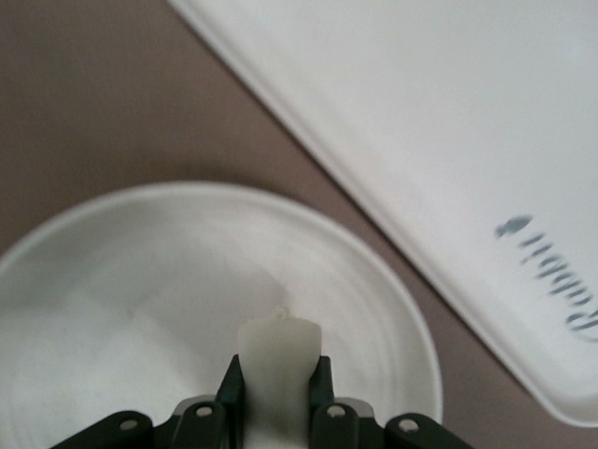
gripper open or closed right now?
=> Closed around an object
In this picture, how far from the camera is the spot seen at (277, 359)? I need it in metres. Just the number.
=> 0.134
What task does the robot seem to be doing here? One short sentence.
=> It seems to be picking up a whitish object from a plate or placing it there.
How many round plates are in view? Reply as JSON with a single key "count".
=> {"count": 1}
